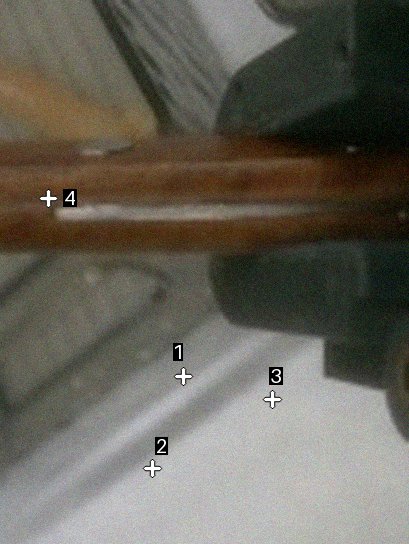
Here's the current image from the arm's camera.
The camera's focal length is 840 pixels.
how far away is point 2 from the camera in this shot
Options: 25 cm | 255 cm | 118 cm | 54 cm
25 cm
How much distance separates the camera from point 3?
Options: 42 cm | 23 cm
23 cm
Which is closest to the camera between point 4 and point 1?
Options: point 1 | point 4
point 4
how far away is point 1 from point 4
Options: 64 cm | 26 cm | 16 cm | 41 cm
16 cm
